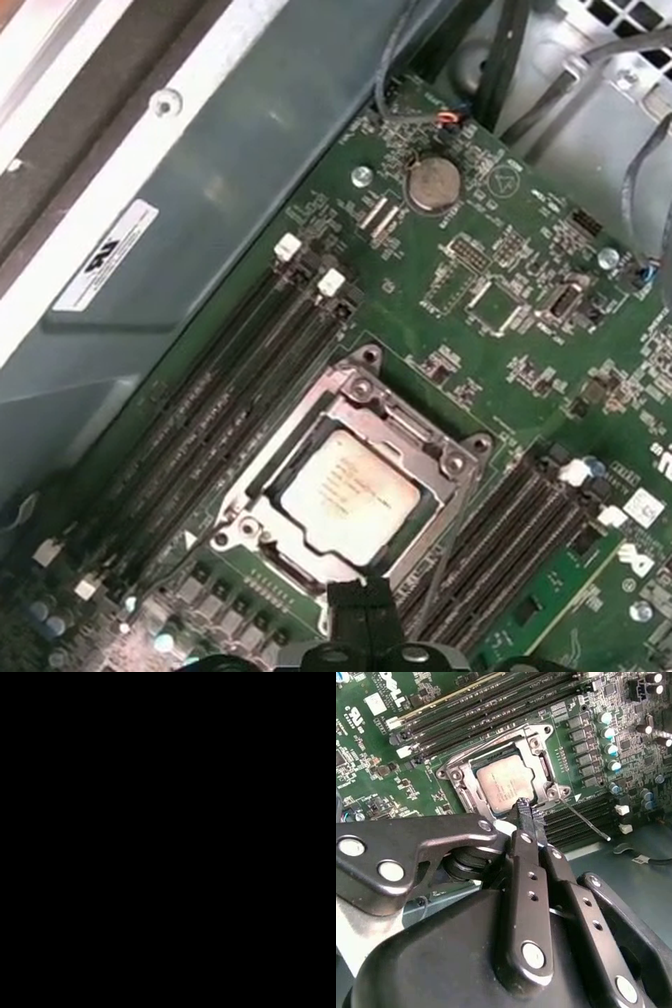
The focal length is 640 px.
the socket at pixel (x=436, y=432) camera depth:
245 millimetres
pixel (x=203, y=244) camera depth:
200 millimetres
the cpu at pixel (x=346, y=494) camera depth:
242 millimetres
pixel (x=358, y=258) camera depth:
250 millimetres
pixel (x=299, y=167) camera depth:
241 millimetres
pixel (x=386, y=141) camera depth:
250 millimetres
